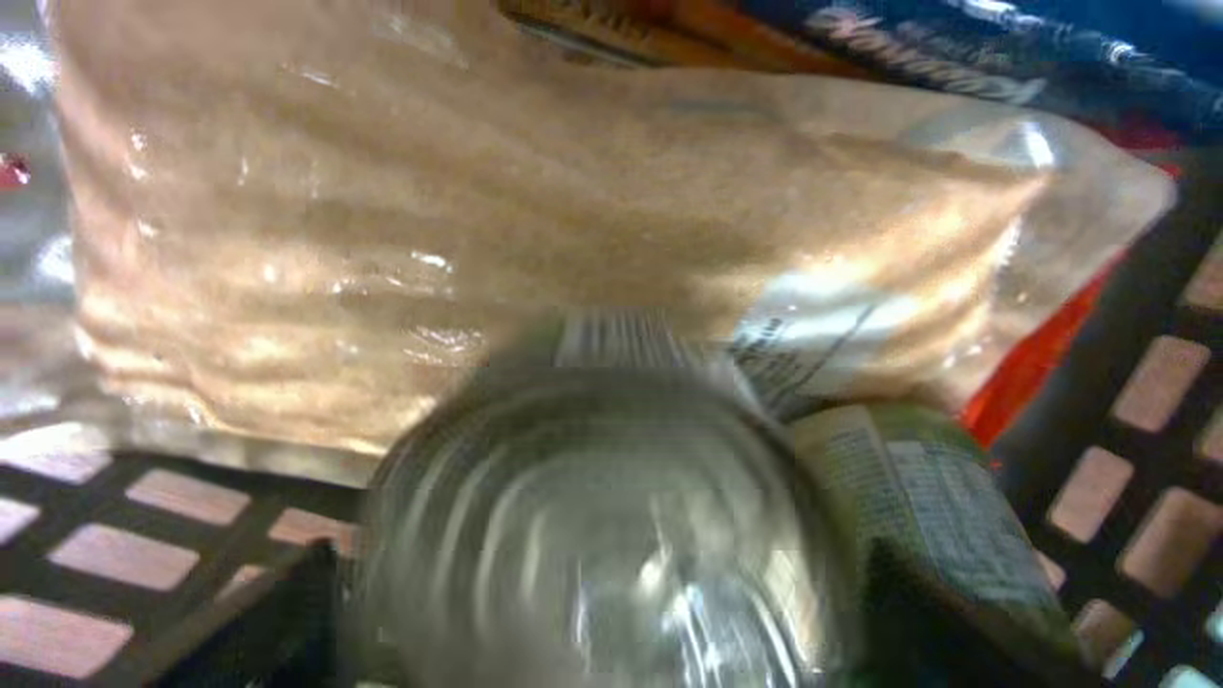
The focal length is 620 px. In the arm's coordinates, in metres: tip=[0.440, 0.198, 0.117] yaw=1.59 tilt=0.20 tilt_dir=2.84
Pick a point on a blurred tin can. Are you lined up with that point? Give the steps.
Blurred tin can: at (595, 516)
Where the gripper would land: (604, 570)
Gap right in the image ≈ -0.002 m
Gap up in the image ≈ 0.019 m
Image right, in the arm's axes = (cos(yaw), sin(yaw)) = (cos(1.59), sin(1.59)) = (-0.019, 1.000)
Image up, in the arm's axes = (-sin(yaw), cos(yaw)) = (-1.000, -0.019)
Move = gap right · image right + gap up · image up = -0.002 · (-0.019, 1.000) + 0.019 · (-1.000, -0.019) = (-0.019, -0.002) m
Target = tip + move = (0.440, 0.198) + (-0.019, -0.002) = (0.421, 0.196) m
Distance to move = √((-0.019)² + (-0.002)²) = 0.019 m
Lined up (within 0.02 m)? 0.019 < 0.02, so yes
